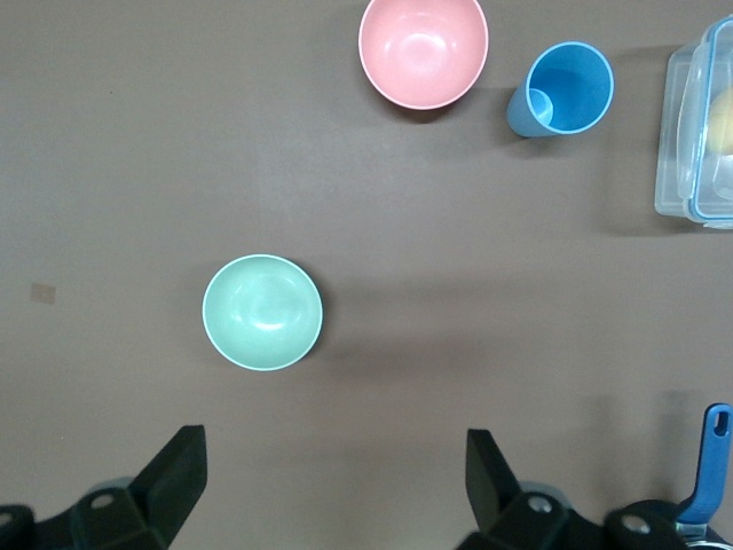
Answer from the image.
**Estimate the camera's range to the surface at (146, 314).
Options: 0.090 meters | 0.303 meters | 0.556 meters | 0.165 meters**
0.556 meters

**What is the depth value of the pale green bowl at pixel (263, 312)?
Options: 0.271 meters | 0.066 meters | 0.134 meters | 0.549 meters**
0.549 meters

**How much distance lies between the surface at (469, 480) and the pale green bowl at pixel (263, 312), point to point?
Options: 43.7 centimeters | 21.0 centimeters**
43.7 centimeters

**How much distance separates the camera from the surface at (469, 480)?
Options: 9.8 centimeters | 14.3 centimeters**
14.3 centimeters

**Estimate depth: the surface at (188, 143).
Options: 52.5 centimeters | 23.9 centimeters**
52.5 centimeters

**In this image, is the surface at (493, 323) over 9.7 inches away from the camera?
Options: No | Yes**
Yes

